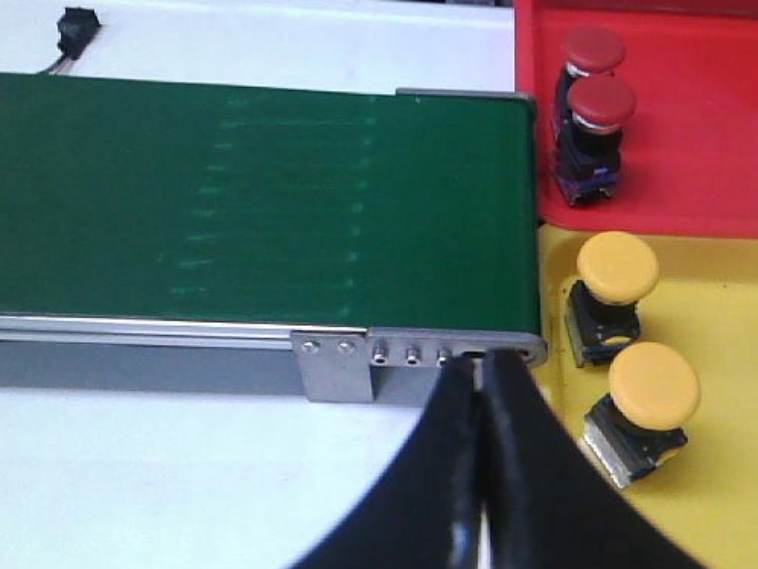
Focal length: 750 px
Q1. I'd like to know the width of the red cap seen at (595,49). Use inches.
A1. 1.4 in

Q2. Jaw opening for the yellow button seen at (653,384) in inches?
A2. 1.4 in

